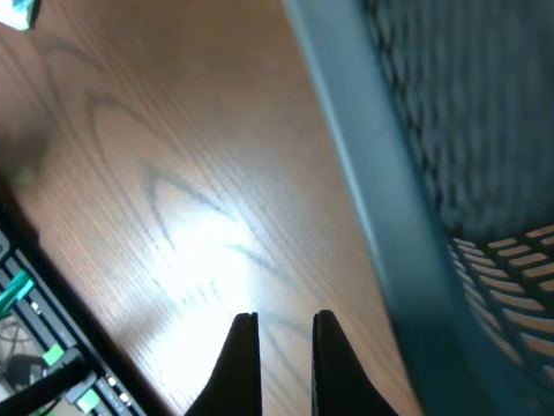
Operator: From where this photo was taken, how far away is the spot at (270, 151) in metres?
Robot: I'd say 0.373m.
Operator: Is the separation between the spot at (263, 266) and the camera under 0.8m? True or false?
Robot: True.
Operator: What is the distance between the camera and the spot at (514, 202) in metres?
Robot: About 0.295m.
